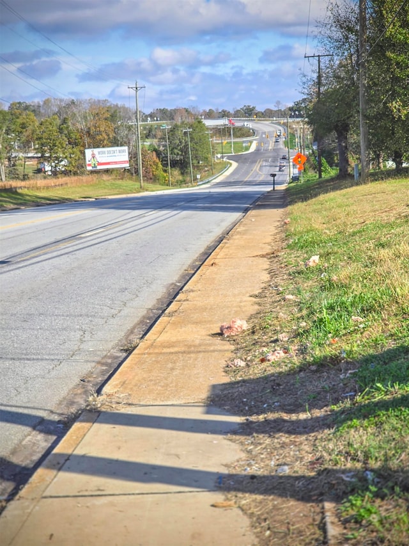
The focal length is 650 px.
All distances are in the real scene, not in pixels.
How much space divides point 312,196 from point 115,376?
87.6 feet

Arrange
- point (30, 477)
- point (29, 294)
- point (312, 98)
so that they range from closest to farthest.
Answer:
point (30, 477) < point (29, 294) < point (312, 98)

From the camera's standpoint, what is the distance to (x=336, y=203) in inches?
848

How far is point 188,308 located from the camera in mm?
8742

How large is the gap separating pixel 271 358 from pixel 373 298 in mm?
1610

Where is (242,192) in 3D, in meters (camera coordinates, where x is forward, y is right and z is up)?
(53.38, 3.12, 6.61)

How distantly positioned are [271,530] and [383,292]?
424cm

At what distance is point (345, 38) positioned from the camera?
112ft

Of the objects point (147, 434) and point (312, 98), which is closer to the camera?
point (147, 434)

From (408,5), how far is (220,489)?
90.2 ft

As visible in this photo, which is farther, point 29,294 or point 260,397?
point 29,294

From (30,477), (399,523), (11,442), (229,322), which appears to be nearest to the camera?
(399,523)

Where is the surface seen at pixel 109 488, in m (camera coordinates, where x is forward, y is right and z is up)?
(3.81, -0.56, -1.26)

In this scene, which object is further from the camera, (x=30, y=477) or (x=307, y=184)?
(x=307, y=184)

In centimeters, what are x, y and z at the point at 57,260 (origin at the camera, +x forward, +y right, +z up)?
(1362, -307, 27)

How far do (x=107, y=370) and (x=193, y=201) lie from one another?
3144cm

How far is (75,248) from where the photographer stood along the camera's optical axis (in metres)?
15.7

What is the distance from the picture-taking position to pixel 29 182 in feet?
198

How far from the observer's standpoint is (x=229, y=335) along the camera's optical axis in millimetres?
7156

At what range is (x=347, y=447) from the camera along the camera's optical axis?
380cm

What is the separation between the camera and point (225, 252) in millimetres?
14336

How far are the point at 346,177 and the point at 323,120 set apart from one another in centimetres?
400

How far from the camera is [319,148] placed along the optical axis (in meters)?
52.5
